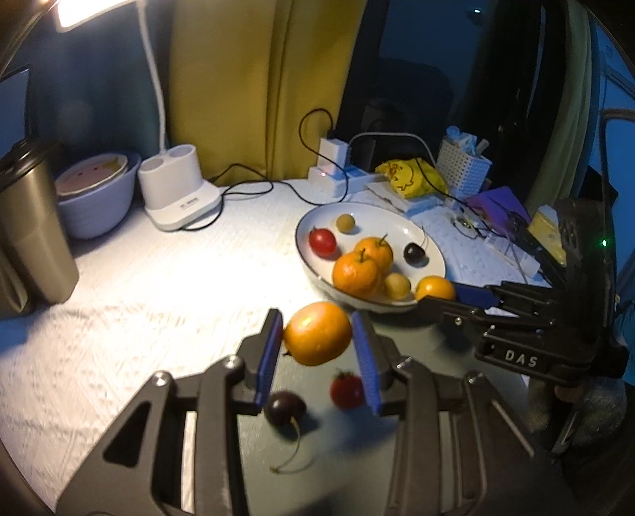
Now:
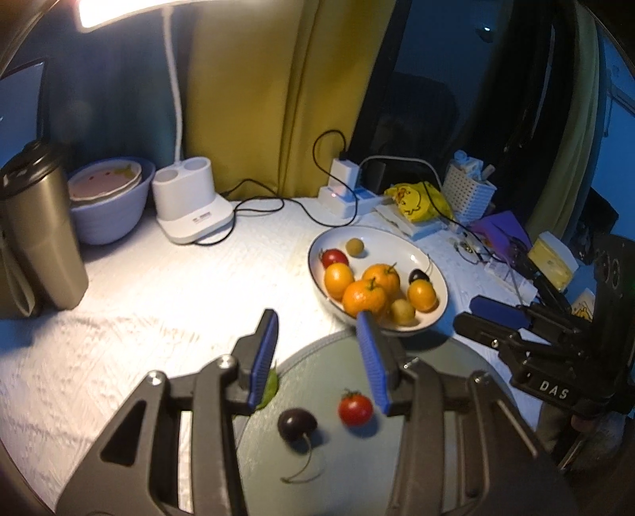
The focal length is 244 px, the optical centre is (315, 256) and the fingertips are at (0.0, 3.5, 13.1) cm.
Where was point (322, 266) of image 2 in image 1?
[311, 243]
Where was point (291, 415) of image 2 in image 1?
[277, 398]
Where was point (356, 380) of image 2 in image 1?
[348, 361]
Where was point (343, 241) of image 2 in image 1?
[333, 218]
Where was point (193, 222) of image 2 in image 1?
[180, 209]
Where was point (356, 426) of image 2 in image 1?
[348, 410]
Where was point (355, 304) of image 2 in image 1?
[344, 278]
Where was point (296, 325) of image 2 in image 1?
[285, 304]
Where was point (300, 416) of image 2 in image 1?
[287, 398]
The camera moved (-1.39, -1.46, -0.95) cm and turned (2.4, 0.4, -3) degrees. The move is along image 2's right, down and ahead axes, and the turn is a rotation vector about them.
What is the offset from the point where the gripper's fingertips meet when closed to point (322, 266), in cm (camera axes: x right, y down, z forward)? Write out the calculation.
Match in image 1: (311, 243)
Lens distortion: small
Without the rotation = (311, 243) rotated by (-2.4, -0.4, 3) degrees = (310, 253)
Disparity in y = 253 − 266 = -13 px
Pixels from centre = 253 − 256 = -3 px
Depth = (focal length × move down − pixels from centre × move ahead) / disparity = (244 × (-1.46) − (-3) × (-0.95)) / (-13) = (-356.24 − 2.85) / (-13) = -359.09 / (-13) = 27.6 cm
Right of the camera = (x − centre x) × depth / focal length = (322 − 315) × 27.6 / 244 = 0.8 cm
Down from the camera = (y − centre y) × depth / focal length = (266 − 256) × 27.6 / 244 = 1.1 cm
From the fingertips = (right, down, depth) − fingertips = (0.8, 1.1, 27.6) − (0.0, 3.5, 13.1) = (0.8, -2.4, 14.5) cm
Between the fingers? no
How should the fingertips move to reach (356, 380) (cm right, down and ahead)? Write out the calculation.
Match in image 1: (348, 361)
Lens distortion: too large to triangulate
Estimated depth ≈ 19.3 cm
Right of the camera ≈ 3.6 cm
Down from the camera ≈ 11.0 cm
From the fingertips = (right, down, depth) − fingertips = (3.6, 11.0, 19.3) − (0.0, 3.5, 13.1) = (3.6, 7.5, 6.2) cm
Between the fingers? no
